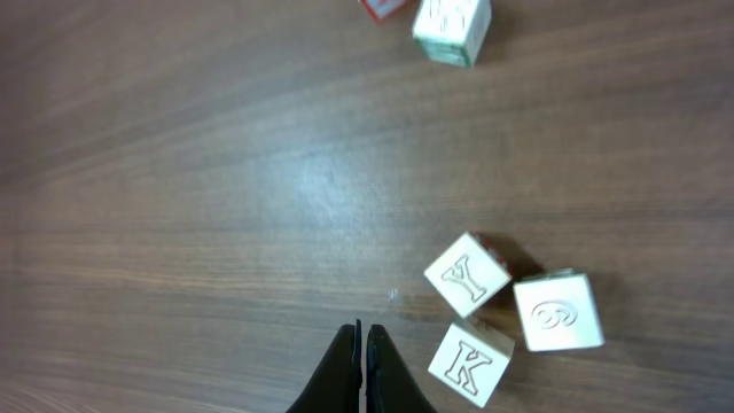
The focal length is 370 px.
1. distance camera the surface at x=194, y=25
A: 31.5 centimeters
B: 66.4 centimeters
A
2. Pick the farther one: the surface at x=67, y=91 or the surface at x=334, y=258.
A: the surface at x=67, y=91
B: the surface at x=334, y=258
A
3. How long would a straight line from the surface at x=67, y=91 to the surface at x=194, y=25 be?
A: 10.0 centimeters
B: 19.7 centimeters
B
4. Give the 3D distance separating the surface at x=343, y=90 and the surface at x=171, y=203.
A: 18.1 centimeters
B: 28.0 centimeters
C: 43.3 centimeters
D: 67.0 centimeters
A
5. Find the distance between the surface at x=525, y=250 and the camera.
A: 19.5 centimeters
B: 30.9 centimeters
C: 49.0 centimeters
A
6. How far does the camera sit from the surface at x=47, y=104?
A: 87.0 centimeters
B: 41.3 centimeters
B
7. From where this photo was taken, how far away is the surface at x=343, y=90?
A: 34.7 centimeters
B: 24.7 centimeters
B
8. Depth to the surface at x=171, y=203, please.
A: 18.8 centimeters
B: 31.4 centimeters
B
